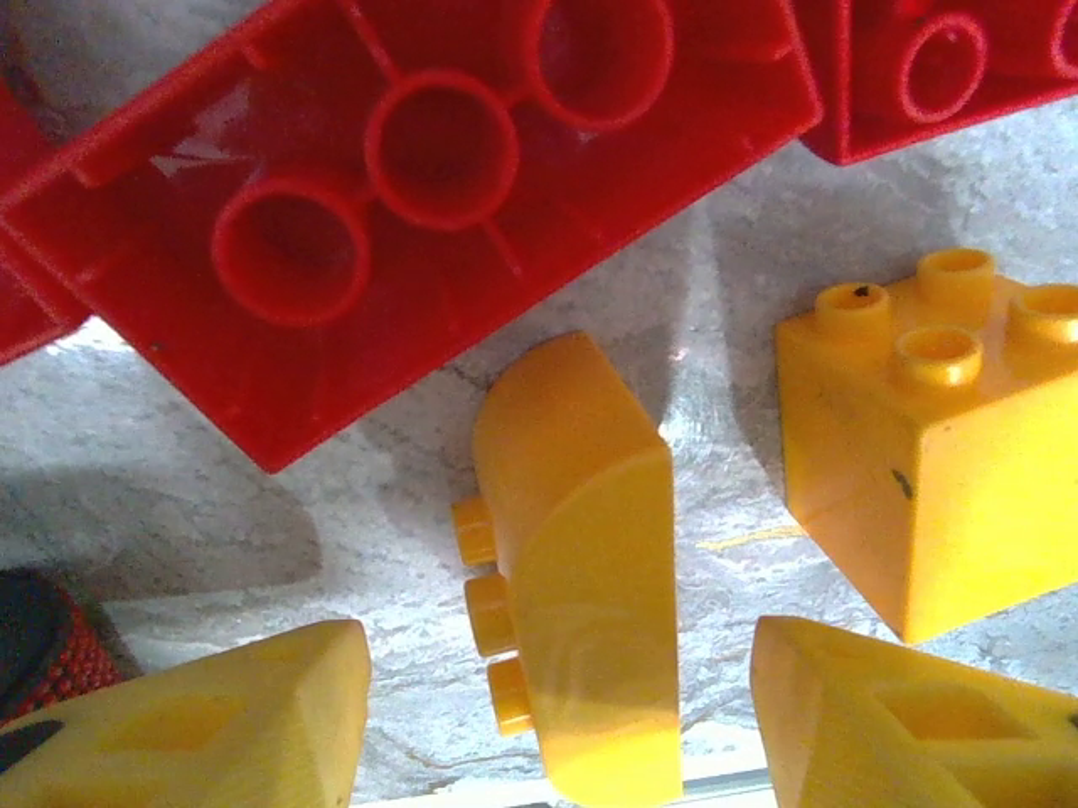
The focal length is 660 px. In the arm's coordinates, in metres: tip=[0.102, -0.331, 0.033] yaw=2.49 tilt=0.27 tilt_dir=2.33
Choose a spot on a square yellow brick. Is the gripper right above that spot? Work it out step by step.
Square yellow brick: at (927, 455)
Where the gripper would land: (556, 653)
Offset right in the picture ≈ 0.040 m
Offset up in the picture ≈ 0.034 m
Picture right, in the arm's axes = (cos(yaw), sin(yaw)) = (cos(2.49), sin(2.49)) = (-0.795, 0.606)
Picture up, in the arm's axes = (-sin(yaw), cos(yaw)) = (-0.606, -0.795)
Move = offset right * picture right + offset up * picture up = 0.040 * (-0.795, 0.606) + 0.034 * (-0.606, -0.795) = (-0.052, -0.003) m
Target = tip + move = (0.102, -0.331) + (-0.052, -0.003) = (0.050, -0.334) m
Distance to move = sqrt((-0.052)^2 + (-0.003)^2) = 0.052 m
Lined up (within 0.02 m)? 0.052 >= 0.02, so no
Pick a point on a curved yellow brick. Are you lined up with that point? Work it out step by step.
Curved yellow brick: at (581, 573)
Where the gripper would land: (556, 653)
Offset right in the picture ≈ 0.000 m
Offset up in the picture ≈ 0.025 m
Picture right, in the arm's axes = (cos(yaw), sin(yaw)) = (cos(2.49), sin(2.49)) = (-0.795, 0.606)
Picture up, in the arm's axes = (-sin(yaw), cos(yaw)) = (-0.606, -0.795)
Move = offset right * picture right + offset up * picture up = 0.000 * (-0.795, 0.606) + 0.025 * (-0.606, -0.795) = (-0.015, -0.020) m
Target = tip + move = (0.102, -0.331) + (-0.015, -0.020) = (0.087, -0.351) m
Distance to move = sqrt((-0.015)^2 + (-0.020)^2) = 0.025 m
Lined up (within 0.02 m)? 0.025 >= 0.02, so no
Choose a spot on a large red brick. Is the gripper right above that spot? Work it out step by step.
Large red brick: at (421, 186)
Where the gripper would land: (556, 653)
Offset right in the picture ≈ -0.012 m
Offset up in the picture ≈ 0.062 m
Picture right, in the arm's axes = (cos(yaw), sin(yaw)) = (cos(2.49), sin(2.49)) = (-0.795, 0.606)
Picture up, in the arm's axes = (-sin(yaw), cos(yaw)) = (-0.606, -0.795)
Move = offset right * picture right + offset up * picture up = -0.012 * (-0.795, 0.606) + 0.062 * (-0.606, -0.795) = (-0.028, -0.057) m
Target = tip + move = (0.102, -0.331) + (-0.028, -0.057) = (0.074, -0.388) m
Distance to move = sqrt((-0.028)^2 + (-0.057)^2) = 0.064 m
Lined up (within 0.02 m)? 0.064 >= 0.02, so no
